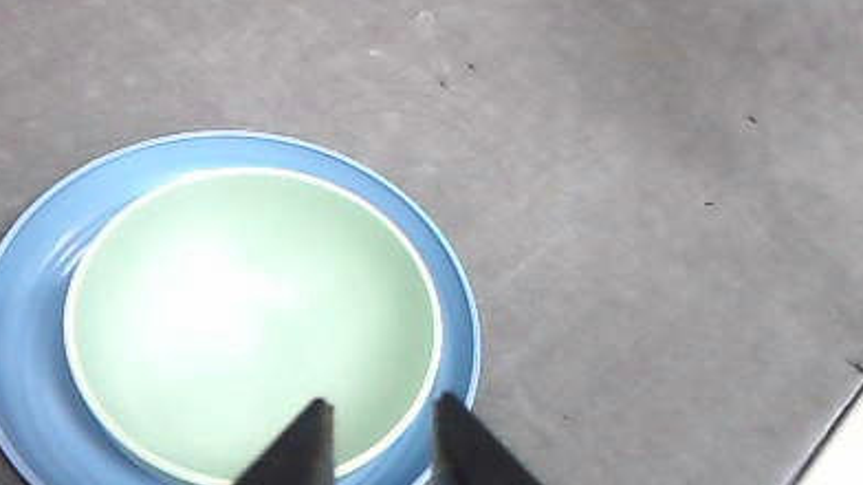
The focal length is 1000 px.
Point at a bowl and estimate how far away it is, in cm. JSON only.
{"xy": [249, 320], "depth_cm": 42.0}
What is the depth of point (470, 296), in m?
0.432
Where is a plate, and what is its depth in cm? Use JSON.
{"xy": [20, 320], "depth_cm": 40.1}
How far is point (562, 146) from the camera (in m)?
0.534
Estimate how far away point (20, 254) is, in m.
0.411
